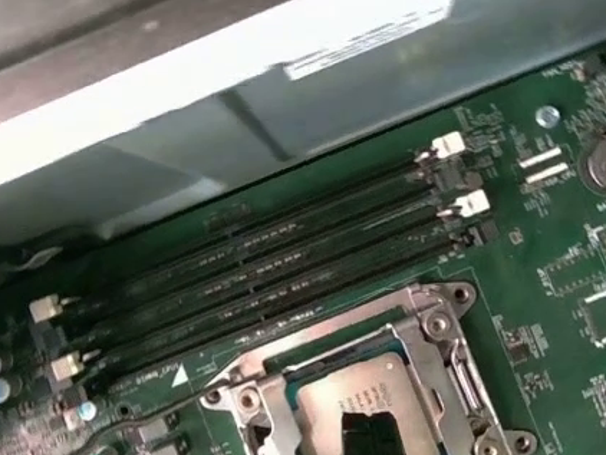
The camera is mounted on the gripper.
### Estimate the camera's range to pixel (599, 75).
approx. 19.4 centimetres

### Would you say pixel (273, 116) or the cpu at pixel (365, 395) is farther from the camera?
the cpu at pixel (365, 395)

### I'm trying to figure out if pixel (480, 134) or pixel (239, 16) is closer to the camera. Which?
pixel (239, 16)

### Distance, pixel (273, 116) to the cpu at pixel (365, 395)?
approx. 10.8 centimetres

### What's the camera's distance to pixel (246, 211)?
approx. 20.2 centimetres

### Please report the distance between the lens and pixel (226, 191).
approx. 20.4 centimetres

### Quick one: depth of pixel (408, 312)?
approx. 19.7 centimetres

